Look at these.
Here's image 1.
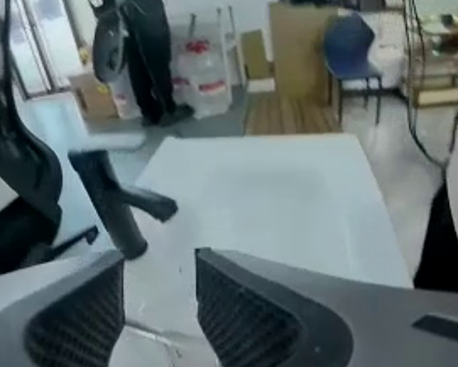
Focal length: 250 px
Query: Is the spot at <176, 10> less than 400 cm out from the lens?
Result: Yes
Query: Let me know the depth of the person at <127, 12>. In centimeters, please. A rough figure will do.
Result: It's 124 cm away.
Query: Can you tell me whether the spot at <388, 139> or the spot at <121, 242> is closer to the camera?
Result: The nearer one is the spot at <121, 242>.
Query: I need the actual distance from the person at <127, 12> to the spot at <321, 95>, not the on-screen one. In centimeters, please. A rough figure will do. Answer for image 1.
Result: Roughly 187 cm.
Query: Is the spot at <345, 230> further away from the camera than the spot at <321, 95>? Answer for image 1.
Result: No
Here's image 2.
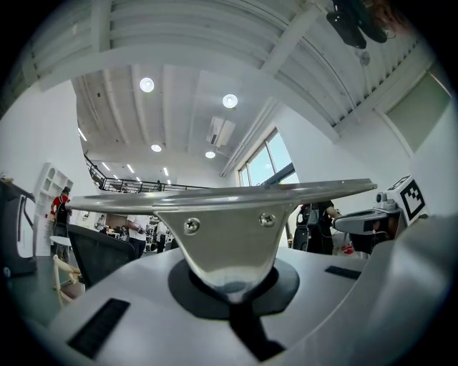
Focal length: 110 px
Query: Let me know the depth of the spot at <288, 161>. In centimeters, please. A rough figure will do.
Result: It's about 319 cm away.
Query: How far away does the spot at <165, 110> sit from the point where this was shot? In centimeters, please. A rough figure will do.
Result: It's roughly 377 cm from the lens.
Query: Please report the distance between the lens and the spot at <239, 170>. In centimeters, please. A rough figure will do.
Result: 592 cm, roughly.
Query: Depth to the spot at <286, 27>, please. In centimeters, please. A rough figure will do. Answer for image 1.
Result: The spot at <286, 27> sits about 201 cm away.
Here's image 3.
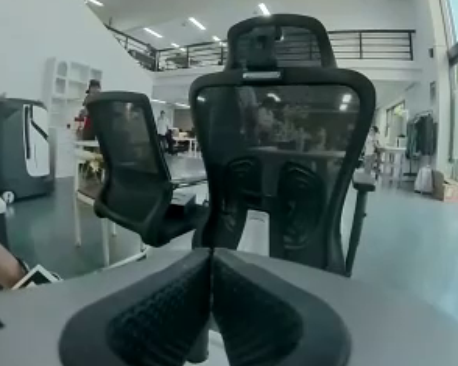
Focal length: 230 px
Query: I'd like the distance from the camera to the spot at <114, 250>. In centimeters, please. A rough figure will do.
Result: I'd estimate 159 cm.
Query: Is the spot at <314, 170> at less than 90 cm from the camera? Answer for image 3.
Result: Yes
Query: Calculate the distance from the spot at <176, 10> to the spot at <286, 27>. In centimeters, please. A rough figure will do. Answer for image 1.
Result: About 106 cm.
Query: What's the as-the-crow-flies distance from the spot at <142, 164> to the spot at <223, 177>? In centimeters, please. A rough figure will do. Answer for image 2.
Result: Best guess: 473 cm.
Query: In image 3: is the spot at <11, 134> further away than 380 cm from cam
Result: No
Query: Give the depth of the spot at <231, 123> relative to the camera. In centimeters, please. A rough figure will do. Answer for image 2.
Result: 416 cm, roughly.
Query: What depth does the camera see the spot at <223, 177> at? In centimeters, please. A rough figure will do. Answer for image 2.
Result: Close to 682 cm.
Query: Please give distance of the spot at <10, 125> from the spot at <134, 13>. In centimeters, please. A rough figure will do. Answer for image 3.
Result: Looks like 563 cm.
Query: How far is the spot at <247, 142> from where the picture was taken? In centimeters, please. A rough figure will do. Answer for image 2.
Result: The spot at <247, 142> sits about 449 cm away.
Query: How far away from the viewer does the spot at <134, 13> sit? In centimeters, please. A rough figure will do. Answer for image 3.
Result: 529 cm from the camera.
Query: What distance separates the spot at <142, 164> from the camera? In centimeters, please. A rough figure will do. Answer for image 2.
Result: Roughly 481 cm.
